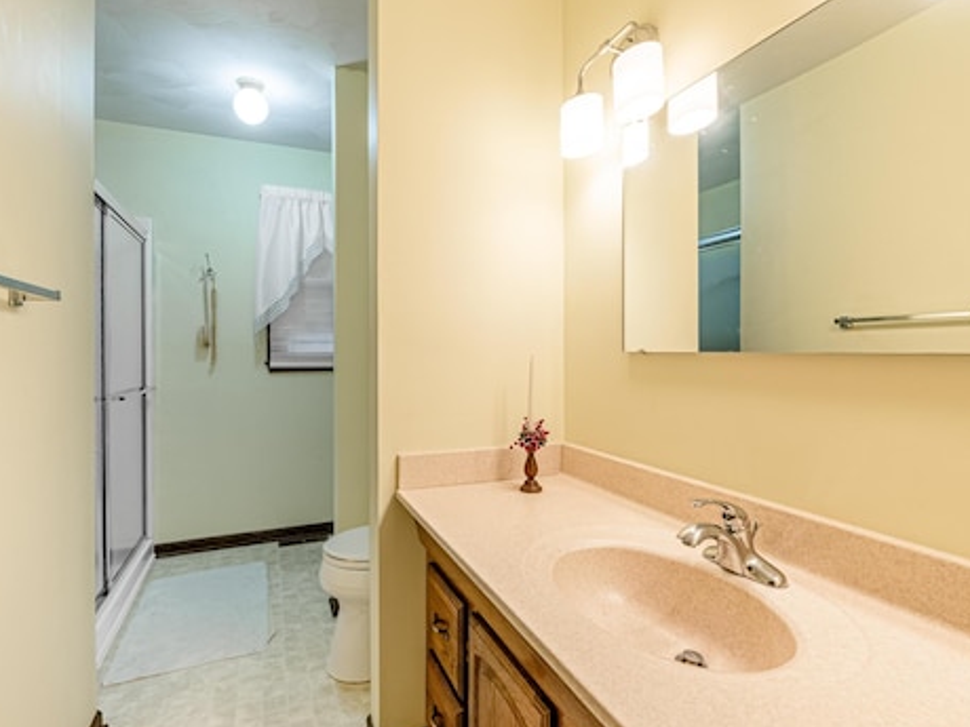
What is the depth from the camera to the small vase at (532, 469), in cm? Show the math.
Edge pixels: (531, 450), (530, 494)
Actual size across the line of sight ≈ 12.4 cm
Size in the image = √((531 − 530)² + (494 − 450)²) = 44 px
Focal length ≈ 510 px
Depth = focal length × actual size ÷ size in the image = 510 × 12.4 ÷ 44 = 143.7 cm
